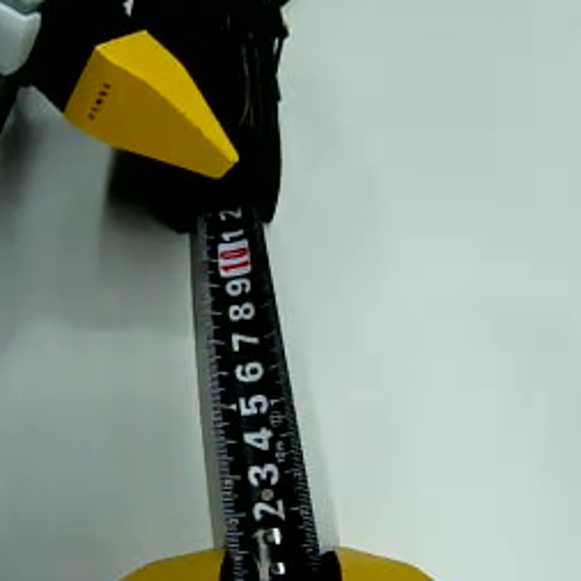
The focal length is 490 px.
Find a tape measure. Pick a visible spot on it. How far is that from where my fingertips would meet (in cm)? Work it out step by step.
Where the fingertips would meet: at (294, 530), depth ≈ 12.5 cm
Tape measure: at (253, 437), depth ≈ 12.1 cm
Forward = object depth − fingertip depth = 12.1 − 12.5 = -0.4 cm
Right of the fingertips ≈ -1.1 cm
Down from the fingertips ≈ -2.9 cm
Total distance = √(forward² + right² + down²) = √((-0.4)² + (-1.1)² + (-2.9)²) = 3.1 cm
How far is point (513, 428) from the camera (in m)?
0.14
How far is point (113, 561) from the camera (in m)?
0.13
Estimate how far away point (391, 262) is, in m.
0.17
